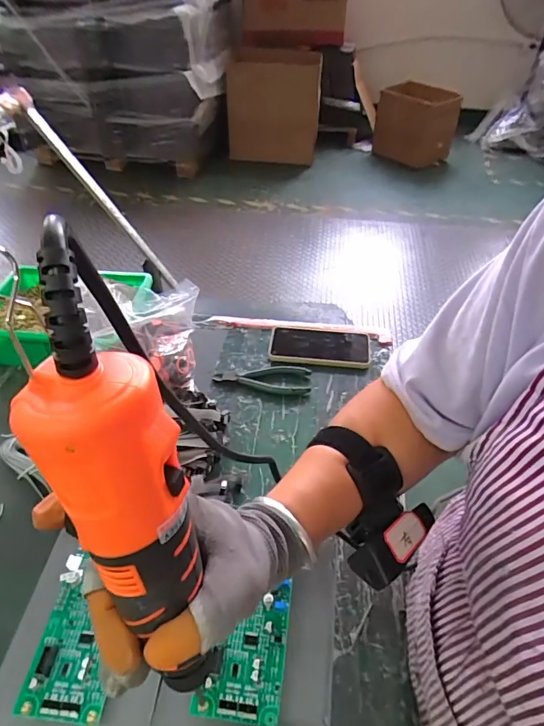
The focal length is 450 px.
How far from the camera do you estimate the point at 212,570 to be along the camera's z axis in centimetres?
20.7

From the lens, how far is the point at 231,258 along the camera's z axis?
8.083 feet

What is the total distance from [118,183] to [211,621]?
2859 mm

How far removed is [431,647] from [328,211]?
2.688 m

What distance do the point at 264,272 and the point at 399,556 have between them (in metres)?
2.238

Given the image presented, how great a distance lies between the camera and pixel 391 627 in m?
0.438

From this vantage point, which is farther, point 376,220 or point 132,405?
point 376,220

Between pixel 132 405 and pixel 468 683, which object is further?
pixel 468 683

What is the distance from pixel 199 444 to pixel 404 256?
91.12 inches

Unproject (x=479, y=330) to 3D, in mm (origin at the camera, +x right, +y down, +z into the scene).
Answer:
(125, -19, 274)

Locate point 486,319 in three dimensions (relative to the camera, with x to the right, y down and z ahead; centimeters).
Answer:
(12.7, -2.5, 26.9)

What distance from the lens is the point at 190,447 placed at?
0.540 metres

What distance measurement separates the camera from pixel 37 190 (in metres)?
2.374

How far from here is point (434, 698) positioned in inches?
12.71

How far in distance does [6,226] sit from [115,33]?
3.614ft

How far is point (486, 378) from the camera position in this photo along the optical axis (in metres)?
0.272

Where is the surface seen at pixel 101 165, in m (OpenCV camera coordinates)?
(-0.963, -1.111, 2.585)

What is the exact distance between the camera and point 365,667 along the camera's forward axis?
413mm

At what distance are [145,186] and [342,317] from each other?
170.8 cm

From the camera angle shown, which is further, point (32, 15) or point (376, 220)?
point (376, 220)

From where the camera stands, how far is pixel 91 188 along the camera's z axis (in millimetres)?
1415

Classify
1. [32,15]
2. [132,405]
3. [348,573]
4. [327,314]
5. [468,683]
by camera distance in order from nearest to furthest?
1. [132,405]
2. [468,683]
3. [348,573]
4. [327,314]
5. [32,15]

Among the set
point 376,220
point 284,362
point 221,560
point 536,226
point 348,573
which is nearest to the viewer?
point 221,560
